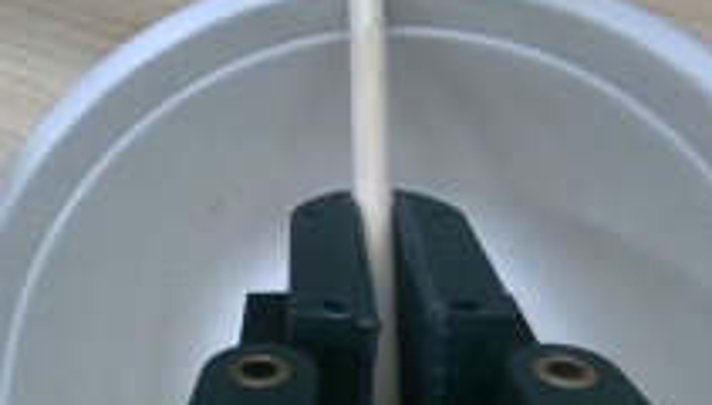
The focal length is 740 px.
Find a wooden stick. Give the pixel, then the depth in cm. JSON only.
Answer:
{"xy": [366, 1], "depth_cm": 11.3}

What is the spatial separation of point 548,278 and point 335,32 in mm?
62

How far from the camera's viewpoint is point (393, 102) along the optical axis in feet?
0.443

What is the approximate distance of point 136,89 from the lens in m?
0.129

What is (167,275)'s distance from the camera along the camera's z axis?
14.1 cm

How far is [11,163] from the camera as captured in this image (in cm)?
12.1

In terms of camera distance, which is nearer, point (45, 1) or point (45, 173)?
point (45, 173)

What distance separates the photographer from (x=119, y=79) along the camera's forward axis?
127 mm

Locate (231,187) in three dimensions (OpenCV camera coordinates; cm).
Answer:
(-2.5, -0.3, 14.4)

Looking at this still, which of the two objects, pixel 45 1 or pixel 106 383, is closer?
pixel 106 383

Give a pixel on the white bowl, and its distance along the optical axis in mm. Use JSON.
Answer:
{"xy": [673, 224], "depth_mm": 120}

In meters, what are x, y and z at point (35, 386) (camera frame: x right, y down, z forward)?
(-0.053, 0.030, 0.118)

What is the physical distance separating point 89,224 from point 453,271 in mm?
75

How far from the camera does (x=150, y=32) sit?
0.130 m

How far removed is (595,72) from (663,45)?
0.036ft

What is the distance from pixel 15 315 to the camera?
0.386 feet

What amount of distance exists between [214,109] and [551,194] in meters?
0.065

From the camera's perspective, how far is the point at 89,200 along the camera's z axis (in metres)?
0.128

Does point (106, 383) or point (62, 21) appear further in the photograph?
point (62, 21)
